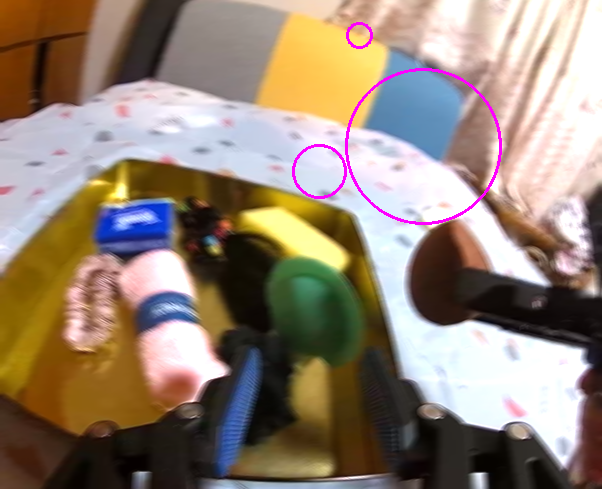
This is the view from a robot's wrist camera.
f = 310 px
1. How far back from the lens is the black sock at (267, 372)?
16.3 cm
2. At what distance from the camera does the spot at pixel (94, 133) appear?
41.3 cm
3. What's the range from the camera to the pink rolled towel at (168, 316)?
16.9 cm
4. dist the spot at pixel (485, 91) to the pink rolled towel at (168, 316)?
143.5 cm
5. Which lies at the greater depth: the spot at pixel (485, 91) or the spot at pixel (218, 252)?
the spot at pixel (485, 91)
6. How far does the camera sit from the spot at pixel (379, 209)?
53.3 cm
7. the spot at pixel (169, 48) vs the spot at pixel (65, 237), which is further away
the spot at pixel (169, 48)
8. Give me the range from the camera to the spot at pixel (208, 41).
84.0 cm
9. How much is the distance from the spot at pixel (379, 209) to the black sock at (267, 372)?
42.5 cm
